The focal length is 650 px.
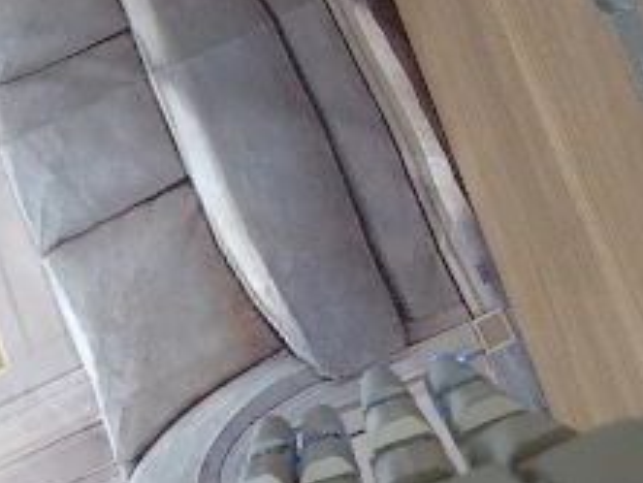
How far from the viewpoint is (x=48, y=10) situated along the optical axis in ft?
2.314

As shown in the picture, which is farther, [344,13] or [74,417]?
[344,13]

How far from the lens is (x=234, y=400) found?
544mm

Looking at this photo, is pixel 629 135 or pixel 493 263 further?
pixel 493 263

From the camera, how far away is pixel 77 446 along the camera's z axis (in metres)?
0.535

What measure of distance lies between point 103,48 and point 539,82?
17.64 inches

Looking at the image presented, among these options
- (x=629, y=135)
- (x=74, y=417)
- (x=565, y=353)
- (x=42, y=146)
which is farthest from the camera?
(x=42, y=146)

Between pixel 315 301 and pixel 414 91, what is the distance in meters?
0.194

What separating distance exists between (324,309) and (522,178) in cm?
18.6

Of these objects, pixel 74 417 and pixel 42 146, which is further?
pixel 42 146

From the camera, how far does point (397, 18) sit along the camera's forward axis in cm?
64.2

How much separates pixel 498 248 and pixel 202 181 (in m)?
0.256

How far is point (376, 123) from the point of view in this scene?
2.011 feet

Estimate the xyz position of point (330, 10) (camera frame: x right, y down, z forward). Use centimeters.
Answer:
(0.1, -19.4, 65.1)

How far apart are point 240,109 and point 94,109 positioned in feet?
0.456

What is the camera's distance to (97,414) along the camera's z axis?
0.546 meters

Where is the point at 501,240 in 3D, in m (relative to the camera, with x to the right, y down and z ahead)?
(0.133, 0.003, 0.532)

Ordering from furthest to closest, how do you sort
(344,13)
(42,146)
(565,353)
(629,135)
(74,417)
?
(344,13) → (42,146) → (74,417) → (565,353) → (629,135)

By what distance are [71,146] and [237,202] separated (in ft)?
0.543

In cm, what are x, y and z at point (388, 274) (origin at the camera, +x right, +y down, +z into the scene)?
(5.4, 3.0, 57.9)

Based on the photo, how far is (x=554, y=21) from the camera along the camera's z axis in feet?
1.196

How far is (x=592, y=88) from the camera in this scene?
344mm

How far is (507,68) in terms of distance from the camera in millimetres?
437
